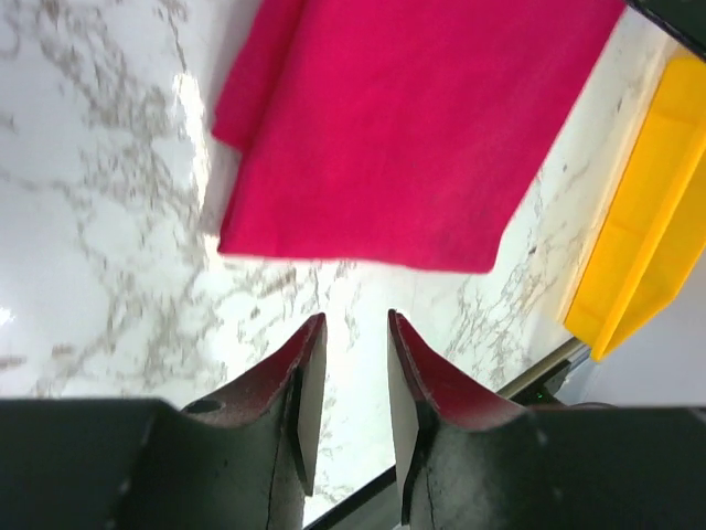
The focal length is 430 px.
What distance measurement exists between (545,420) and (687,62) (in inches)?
19.91

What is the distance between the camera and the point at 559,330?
605mm

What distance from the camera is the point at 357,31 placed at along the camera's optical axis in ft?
0.581

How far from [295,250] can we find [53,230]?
0.103m

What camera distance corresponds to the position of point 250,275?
231mm

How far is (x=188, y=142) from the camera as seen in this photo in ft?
0.586

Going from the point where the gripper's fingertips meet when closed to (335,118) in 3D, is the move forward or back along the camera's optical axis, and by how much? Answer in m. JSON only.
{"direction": "forward", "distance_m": 0.042}

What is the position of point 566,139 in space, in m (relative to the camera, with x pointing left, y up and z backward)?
(-0.175, 0.107, -0.363)

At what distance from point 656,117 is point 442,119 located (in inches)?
12.95

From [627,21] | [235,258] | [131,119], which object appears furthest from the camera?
[627,21]

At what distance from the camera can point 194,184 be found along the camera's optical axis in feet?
0.620

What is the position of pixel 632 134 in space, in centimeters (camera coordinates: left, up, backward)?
(-27.9, 13.6, -43.7)

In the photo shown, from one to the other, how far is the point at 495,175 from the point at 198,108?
7.49 inches

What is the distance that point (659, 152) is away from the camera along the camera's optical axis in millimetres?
433

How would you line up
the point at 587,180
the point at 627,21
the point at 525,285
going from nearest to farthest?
1. the point at 627,21
2. the point at 587,180
3. the point at 525,285

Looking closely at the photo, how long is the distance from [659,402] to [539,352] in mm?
408

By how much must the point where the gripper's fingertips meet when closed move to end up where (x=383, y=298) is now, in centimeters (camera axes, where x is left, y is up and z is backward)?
(-1.9, -0.4, -16.5)

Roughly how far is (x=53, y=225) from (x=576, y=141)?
1.257 ft

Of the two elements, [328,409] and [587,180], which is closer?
[328,409]

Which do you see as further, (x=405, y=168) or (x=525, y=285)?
(x=525, y=285)

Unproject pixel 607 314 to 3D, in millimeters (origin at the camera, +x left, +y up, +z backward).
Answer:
(-305, -58, -528)

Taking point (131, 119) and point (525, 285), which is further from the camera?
point (525, 285)

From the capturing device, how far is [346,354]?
1.051 feet

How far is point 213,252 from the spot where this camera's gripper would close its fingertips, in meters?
0.096

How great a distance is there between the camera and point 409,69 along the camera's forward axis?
0.661 ft

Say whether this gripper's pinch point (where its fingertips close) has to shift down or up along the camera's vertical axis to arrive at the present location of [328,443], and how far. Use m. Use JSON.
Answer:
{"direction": "down", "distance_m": 0.131}

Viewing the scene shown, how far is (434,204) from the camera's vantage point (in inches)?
10.38
